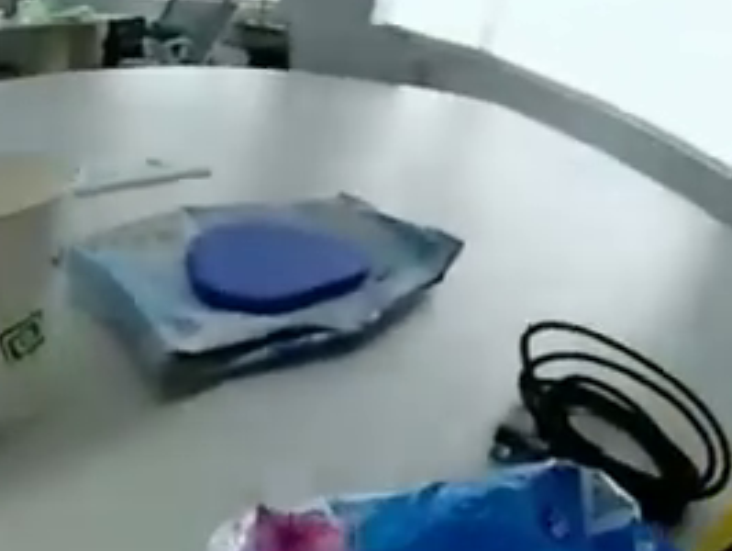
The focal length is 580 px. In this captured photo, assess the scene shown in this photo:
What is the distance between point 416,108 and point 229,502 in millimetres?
819

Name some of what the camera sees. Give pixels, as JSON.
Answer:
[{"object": "coiled black cable", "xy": [617, 409]}]

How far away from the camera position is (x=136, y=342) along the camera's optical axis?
237 millimetres

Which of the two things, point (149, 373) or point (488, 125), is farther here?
point (488, 125)

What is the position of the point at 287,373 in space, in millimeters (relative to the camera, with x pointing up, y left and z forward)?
(-40, 33, 239)

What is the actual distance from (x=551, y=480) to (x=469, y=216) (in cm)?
33.5

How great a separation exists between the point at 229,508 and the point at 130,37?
10.446ft

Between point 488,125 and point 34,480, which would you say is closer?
point 34,480

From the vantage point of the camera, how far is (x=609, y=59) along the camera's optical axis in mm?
2241

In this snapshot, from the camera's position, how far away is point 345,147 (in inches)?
22.93

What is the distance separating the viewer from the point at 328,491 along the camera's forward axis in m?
0.186

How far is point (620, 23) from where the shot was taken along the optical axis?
7.118 ft

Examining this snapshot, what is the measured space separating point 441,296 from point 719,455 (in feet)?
0.588

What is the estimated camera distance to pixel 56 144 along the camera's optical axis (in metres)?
0.475

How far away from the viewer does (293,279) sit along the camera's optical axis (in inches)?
11.25

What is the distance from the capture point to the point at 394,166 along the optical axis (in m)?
0.554

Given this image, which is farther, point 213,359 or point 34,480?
point 213,359

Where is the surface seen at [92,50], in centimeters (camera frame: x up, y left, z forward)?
(142.6, 150.7, 300.5)
